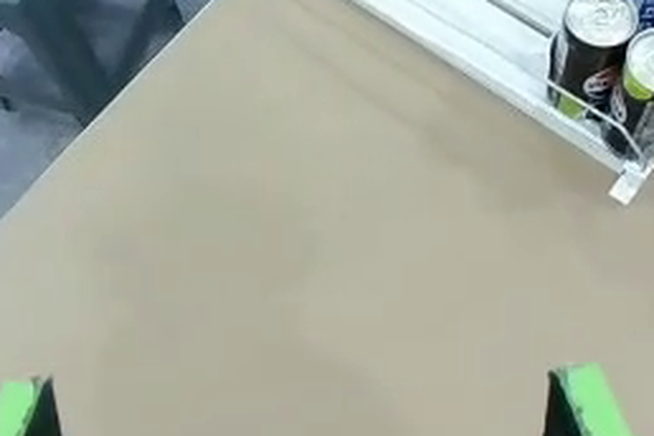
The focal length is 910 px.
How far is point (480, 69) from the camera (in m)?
0.73
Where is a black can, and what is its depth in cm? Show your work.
Pixel: (602, 16)
Opposite edges: (555, 37), (622, 62)
Span in the image = sqrt((622 - 555)**2 + (62 - 37)**2) = 72 px
Real span ~ 5.1 cm
Depth = focal length * real span / span in the image = 910 * 5.1 / 72 = 64.5 cm
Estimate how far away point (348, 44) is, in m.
0.77
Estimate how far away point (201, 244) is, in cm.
70.5
